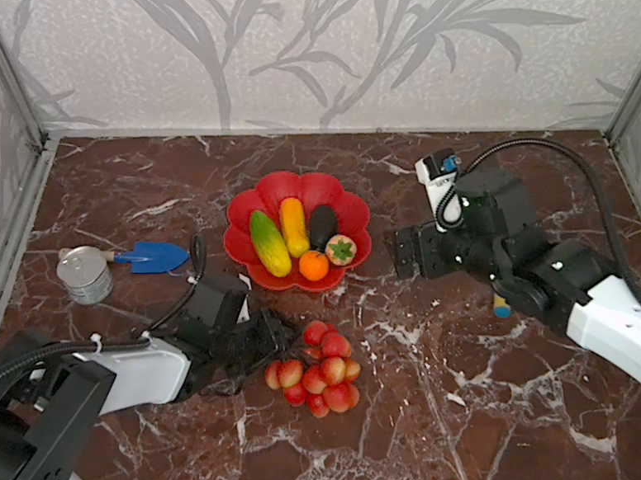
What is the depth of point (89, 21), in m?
1.072
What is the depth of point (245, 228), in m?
1.040
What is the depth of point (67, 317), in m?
0.976
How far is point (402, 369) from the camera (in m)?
0.927
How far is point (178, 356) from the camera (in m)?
0.659
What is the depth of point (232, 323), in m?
0.770
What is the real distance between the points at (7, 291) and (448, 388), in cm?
73.2
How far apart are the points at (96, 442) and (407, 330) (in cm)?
48.9
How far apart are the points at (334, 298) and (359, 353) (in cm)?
10.4
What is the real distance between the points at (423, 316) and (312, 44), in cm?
52.5
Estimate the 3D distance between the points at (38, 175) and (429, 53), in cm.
79.5
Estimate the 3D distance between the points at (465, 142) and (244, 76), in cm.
46.4
